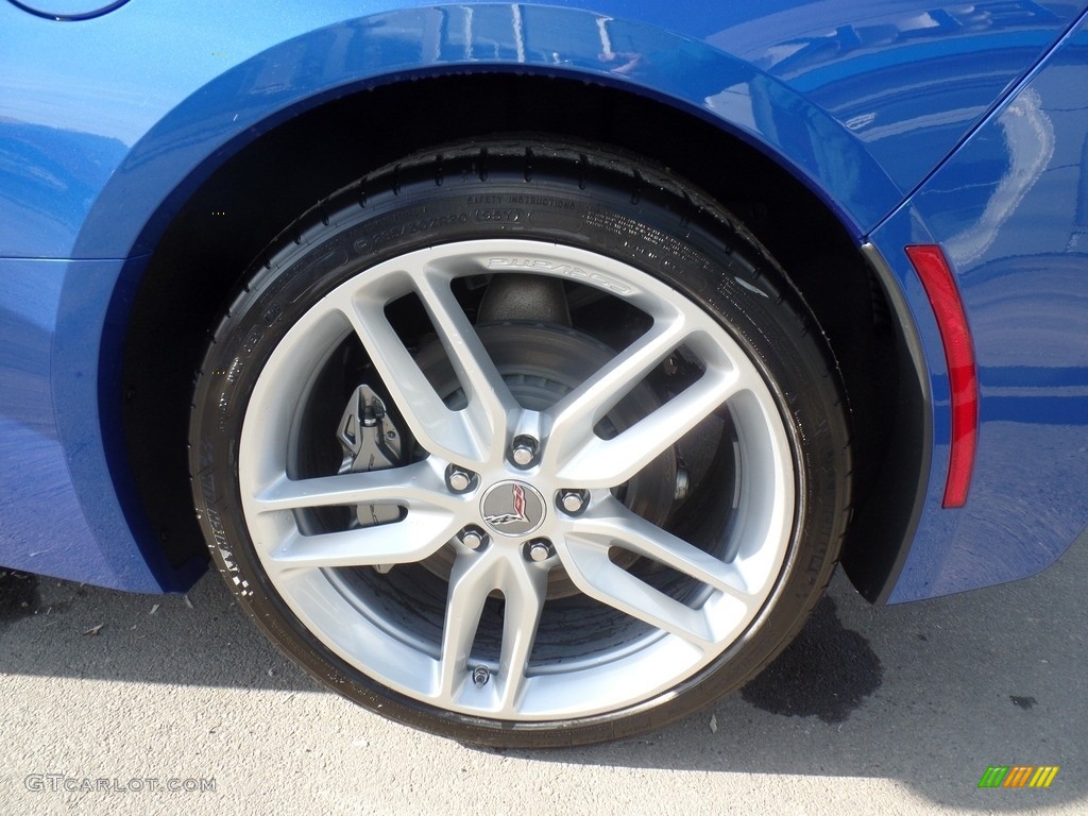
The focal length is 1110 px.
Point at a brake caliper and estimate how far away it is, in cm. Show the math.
Location: (370, 447)
Opposite edges: (361, 386), (378, 524)
Apparent size = √((378 − 361)² + (524 − 386)²) = 139 px
True size ≈ 15.0 cm
Distance = focal length × true size ÷ apparent size = 1110 × 15.0 ÷ 139 = 119.8 cm
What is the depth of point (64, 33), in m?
0.958
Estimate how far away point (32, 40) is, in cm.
96.0
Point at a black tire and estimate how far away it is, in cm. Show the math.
Location: (539, 377)
Opposite edges: (201, 383), (849, 503)
Apparent size = √((849 − 201)² + (503 − 383)²) = 659 px
True size ≈ 67.5 cm
Distance = focal length × true size ÷ apparent size = 1110 × 67.5 ÷ 659 = 113.7 cm
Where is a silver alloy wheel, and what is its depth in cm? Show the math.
Location: (499, 479)
Opposite edges: (242, 448), (786, 544)
Apparent size = √((786 − 242)² + (544 − 448)²) = 552 px
True size ≈ 56.5 cm
Distance = focal length × true size ÷ apparent size = 1110 × 56.5 ÷ 552 = 113.6 cm
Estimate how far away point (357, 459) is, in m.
1.203
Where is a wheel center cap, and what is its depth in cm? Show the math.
Location: (512, 508)
Opposite edges: (480, 506), (545, 511)
Apparent size = √((545 − 480)² + (511 − 506)²) = 65 px
True size ≈ 6.6 cm
Distance = focal length × true size ÷ apparent size = 1110 × 6.6 ÷ 65 = 112.7 cm
